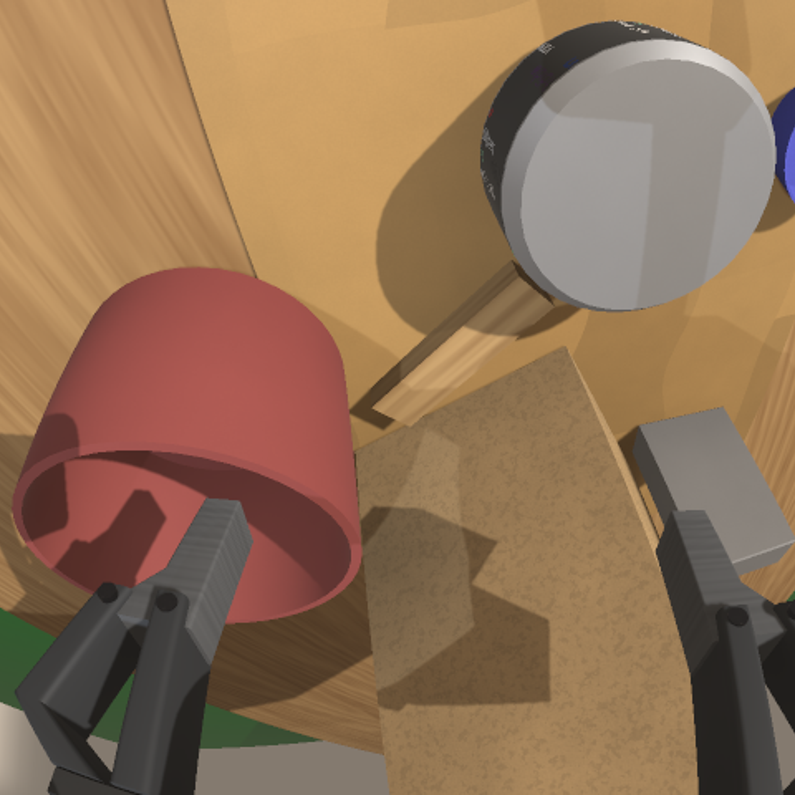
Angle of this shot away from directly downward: 46 degrees
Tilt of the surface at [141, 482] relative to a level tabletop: 88 degrees
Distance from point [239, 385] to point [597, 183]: 10 cm
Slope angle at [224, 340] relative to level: 88 degrees
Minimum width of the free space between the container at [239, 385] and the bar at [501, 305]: 1 cm
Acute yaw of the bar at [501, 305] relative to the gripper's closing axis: 46 degrees
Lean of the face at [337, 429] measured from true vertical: 2 degrees
